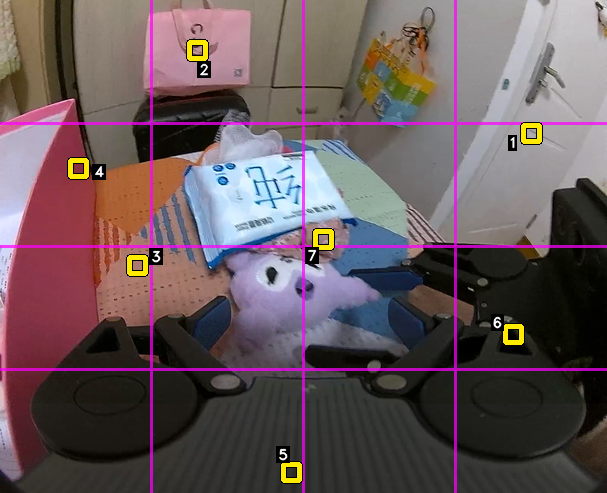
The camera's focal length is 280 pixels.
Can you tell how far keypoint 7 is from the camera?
Looks like 7.8 inches.

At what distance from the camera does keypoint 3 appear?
About 7.8 inches from the camera.

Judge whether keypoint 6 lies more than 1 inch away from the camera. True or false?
true

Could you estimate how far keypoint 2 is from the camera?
I'd estimate 25.0 inches.

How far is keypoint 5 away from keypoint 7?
They're about 6.7 inches apart.

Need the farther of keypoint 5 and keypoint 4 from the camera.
Keypoint 4 is farther.

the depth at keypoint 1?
Maybe 26.9 inches.

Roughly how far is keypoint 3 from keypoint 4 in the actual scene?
roughly 4.0 inches

